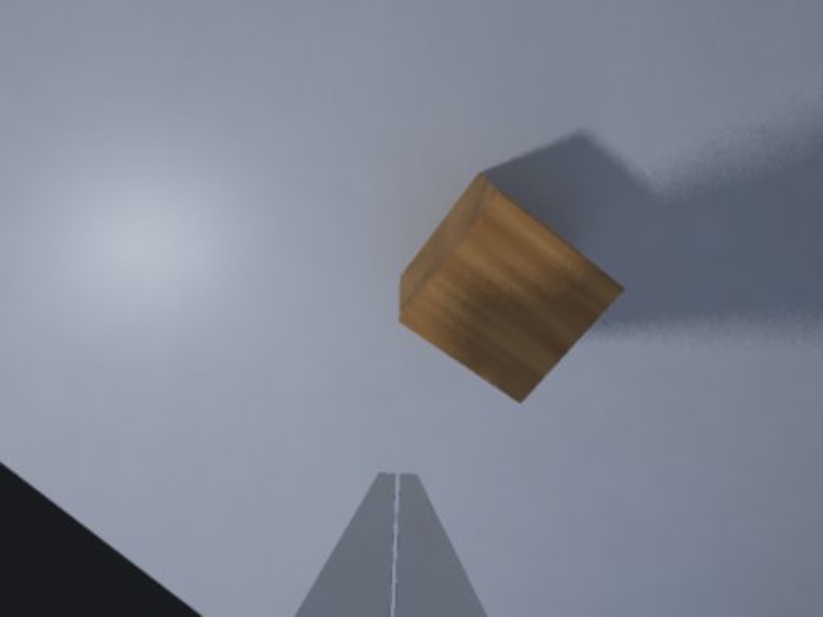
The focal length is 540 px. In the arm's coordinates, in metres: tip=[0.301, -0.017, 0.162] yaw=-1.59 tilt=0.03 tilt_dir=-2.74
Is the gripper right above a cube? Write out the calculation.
Cube: pixel (502, 291)
Going straight down, the gripper lands at: (399, 348)
Error right in the image ≈ 0.027 m
Error up in the image ≈ 0.038 m
Image right, in the arm's axes = (cos(yaw), sin(yaw)) = (cos(-1.59), sin(-1.59)) = (-0.019, -1.000)
Image up, in the arm's axes = (-sin(yaw), cos(yaw)) = (1.000, -0.019)
Move = error right × image right + error up × image up = 0.027 × (-0.019, -1.000) + 0.038 × (1.000, -0.019) = (0.037, -0.028) m
Goal = tip + move = (0.301, -0.017) + (0.037, -0.028) = (0.338, -0.045) m
Distance to move = √(0.037² + (-0.028)²) = 0.046 m
Lined up (within 0.02 m)? 0.046 ≥ 0.02, so no
